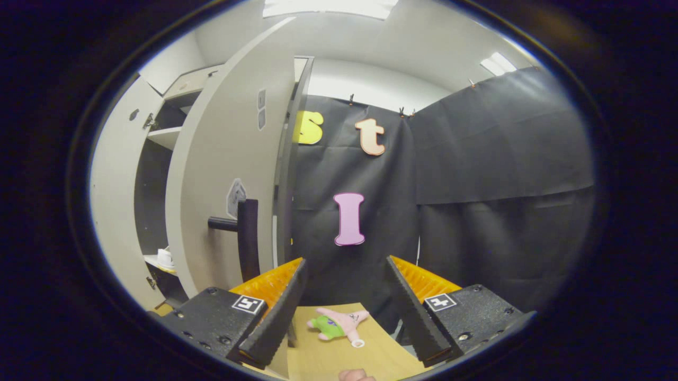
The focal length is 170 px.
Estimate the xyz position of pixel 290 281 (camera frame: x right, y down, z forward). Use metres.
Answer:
(-0.035, 0.070, 0.102)

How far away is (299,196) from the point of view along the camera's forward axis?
811 millimetres

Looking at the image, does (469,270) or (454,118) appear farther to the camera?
(454,118)

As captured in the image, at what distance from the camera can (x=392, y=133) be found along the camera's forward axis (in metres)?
0.97

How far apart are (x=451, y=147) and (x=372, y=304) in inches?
44.15

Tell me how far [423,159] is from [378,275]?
81.6cm

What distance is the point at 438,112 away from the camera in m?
0.77

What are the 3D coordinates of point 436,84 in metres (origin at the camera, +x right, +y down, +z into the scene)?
(0.998, -1.288, 1.177)

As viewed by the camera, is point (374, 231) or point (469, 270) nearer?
point (469, 270)

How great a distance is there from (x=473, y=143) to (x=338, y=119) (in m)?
0.76

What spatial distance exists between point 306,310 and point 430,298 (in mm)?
910

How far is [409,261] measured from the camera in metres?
0.89

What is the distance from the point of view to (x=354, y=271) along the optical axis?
830mm

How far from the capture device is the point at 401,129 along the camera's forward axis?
39.18 inches

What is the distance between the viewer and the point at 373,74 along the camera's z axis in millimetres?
1045

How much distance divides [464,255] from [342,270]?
63.2 cm

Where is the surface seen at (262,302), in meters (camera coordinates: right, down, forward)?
(-0.039, 0.062, 0.062)

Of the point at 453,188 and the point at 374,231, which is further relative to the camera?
the point at 374,231

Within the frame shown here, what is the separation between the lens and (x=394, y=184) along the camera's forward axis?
0.93 m

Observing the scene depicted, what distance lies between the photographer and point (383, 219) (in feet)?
2.93

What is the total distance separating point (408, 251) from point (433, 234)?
7.48 inches
